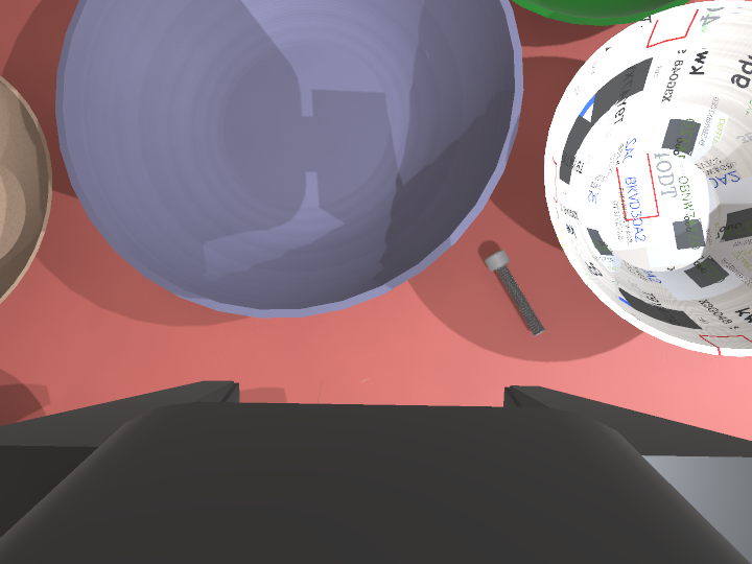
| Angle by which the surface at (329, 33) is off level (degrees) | 7° |
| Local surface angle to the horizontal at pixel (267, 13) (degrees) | 34° |
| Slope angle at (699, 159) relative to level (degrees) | 55° |
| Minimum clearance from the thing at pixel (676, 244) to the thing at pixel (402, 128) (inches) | 0.5 inches |
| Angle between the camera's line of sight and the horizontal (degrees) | 83° |
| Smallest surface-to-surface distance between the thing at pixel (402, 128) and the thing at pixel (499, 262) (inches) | 1.2 inches |
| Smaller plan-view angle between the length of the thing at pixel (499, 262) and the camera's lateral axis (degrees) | 61° |
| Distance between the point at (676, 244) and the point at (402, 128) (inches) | 4.9 inches |
